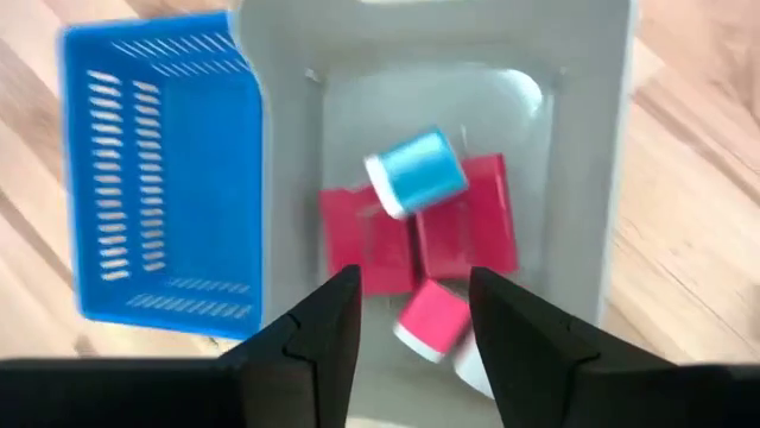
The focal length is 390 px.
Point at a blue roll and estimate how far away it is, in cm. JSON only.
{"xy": [413, 170], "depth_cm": 15.6}
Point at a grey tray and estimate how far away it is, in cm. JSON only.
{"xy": [594, 178], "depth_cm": 13.3}
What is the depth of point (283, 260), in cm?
18.9
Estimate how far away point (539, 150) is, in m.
0.20
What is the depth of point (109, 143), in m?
0.22
